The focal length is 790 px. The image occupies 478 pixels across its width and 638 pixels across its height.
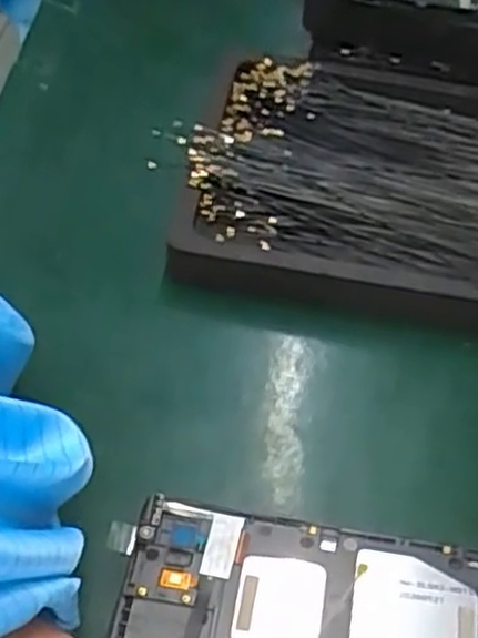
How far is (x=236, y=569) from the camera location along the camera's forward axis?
0.844 ft

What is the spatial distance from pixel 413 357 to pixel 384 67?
0.586 feet

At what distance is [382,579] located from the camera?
0.26 meters

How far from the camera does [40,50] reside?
1.627ft

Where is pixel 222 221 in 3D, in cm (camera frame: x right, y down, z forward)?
(-0.7, -4.3, 38.7)

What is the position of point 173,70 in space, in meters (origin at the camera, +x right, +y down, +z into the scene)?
(-0.036, -0.132, 0.478)

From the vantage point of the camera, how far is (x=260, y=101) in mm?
438

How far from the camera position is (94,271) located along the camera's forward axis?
1.220ft

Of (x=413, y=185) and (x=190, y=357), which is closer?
(x=190, y=357)

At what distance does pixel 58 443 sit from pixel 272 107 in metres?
0.26

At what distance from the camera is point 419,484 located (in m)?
0.32

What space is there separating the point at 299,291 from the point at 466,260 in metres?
0.08

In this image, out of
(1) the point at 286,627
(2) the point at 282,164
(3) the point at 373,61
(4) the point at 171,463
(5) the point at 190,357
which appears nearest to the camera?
(1) the point at 286,627

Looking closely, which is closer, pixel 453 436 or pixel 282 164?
pixel 453 436

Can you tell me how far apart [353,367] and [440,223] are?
8.9 centimetres

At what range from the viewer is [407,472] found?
320mm

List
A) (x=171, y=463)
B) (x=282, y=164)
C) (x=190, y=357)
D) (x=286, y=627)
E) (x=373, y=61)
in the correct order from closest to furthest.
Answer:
(x=286, y=627) < (x=171, y=463) < (x=190, y=357) < (x=282, y=164) < (x=373, y=61)

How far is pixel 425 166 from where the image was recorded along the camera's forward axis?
0.42m

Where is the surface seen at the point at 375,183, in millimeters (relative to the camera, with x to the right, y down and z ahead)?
(66, -62, 407)

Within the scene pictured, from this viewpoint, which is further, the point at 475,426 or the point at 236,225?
the point at 236,225

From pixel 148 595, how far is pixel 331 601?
6.1 cm

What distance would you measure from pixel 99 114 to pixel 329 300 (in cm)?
16.6

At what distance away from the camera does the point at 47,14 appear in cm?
51.4
